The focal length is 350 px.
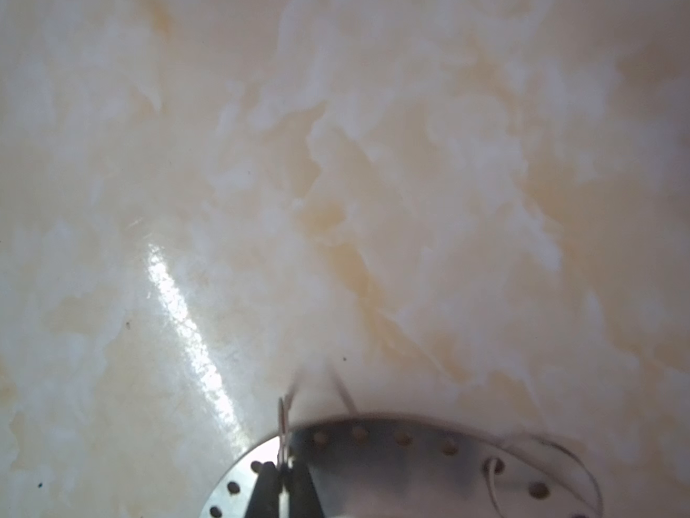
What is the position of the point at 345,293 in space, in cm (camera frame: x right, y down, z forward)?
(-0.1, 0.9, 10.3)

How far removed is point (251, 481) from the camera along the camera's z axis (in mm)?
106

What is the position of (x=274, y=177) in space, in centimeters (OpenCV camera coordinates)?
(-2.1, -2.2, 10.4)

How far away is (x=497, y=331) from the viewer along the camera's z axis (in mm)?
100

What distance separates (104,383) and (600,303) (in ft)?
0.491

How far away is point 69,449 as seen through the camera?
11.3cm

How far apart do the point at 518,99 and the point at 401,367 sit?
0.070 m

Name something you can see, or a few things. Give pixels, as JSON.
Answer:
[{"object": "keyring", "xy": [382, 461]}]

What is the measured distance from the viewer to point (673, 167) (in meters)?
0.095

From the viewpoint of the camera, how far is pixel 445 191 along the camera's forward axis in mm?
100

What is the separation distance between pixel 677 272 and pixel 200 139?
12.5cm

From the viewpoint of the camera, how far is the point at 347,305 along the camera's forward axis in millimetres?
103

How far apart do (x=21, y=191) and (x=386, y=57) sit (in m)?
0.131

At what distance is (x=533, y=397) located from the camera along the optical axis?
3.91 inches

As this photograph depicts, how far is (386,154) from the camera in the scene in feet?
0.330
